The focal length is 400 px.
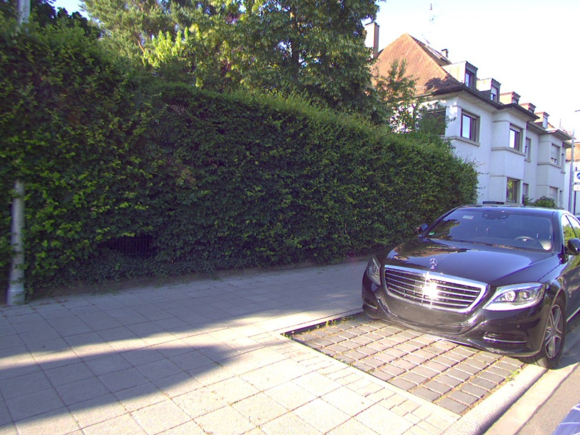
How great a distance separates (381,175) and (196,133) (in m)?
5.08

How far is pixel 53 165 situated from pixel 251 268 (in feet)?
12.1

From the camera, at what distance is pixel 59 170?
472 cm

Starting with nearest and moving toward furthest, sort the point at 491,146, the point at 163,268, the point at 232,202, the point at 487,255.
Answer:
the point at 487,255
the point at 163,268
the point at 232,202
the point at 491,146

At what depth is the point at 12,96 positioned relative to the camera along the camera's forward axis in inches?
168

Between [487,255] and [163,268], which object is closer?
[487,255]

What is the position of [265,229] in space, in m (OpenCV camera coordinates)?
(-0.44, 0.20, 7.24)

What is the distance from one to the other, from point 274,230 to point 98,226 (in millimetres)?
3144

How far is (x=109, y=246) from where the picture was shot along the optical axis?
5.98 meters

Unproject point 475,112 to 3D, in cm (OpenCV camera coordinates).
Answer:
(976, -538, 2209)

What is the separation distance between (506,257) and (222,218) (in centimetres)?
404

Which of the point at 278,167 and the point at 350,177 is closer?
the point at 278,167

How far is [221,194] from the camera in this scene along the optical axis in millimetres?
6450

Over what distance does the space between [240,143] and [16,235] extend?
11.1 ft

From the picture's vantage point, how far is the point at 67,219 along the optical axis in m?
4.85

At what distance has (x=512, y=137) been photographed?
2381 centimetres

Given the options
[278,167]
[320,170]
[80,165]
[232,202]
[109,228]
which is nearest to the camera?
[80,165]

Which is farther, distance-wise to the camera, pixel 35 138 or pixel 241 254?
pixel 241 254

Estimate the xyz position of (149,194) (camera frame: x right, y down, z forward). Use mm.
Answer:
(-2057, -320, 5762)

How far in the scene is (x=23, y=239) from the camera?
4.50 m

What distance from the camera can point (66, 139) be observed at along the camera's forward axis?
4.69 m

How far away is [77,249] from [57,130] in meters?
1.44

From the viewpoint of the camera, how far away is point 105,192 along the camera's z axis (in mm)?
5091
